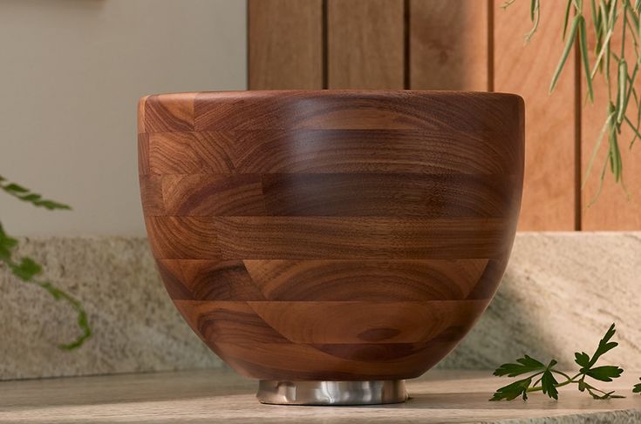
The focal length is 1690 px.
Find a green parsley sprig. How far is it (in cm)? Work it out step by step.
Position in the image: (549, 374)
Edge pixels: (494, 393), (619, 367)
Span in the image = √((619 − 494)² + (393 − 367)²) = 128 px
Physical span ≈ 8.2 cm
Distance = focal length × physical span ÷ span in the image = 1690 × 8.2 ÷ 128 = 108.3 cm
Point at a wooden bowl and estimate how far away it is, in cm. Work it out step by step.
Position in the image: (331, 224)
Edge pixels: (148, 224), (514, 221)
Span in the image = √((514 − 148)² + (224 − 221)²) = 366 px
Physical span ≈ 21.9 cm
Distance = focal length × physical span ÷ span in the image = 1690 × 21.9 ÷ 366 = 101.1 cm
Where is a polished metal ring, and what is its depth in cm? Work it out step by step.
Position in the image: (331, 392)
Edge pixels: (256, 393), (406, 392)
Span in the image = √((406 − 256)² + (393 − 392)²) = 150 px
Physical span ≈ 9.4 cm
Distance = focal length × physical span ÷ span in the image = 1690 × 9.4 ÷ 150 = 105.9 cm
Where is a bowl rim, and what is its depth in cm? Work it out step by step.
Position in the image: (339, 94)
Edge pixels: (143, 97), (522, 99)
Span in the image = √((522 − 143)² + (99 − 97)²) = 379 px
Physical span ≈ 22.7 cm
Distance = focal length × physical span ÷ span in the image = 1690 × 22.7 ÷ 379 = 101.2 cm
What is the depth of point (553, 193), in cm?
142.5
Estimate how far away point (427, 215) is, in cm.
100.3
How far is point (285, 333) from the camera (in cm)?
101.5
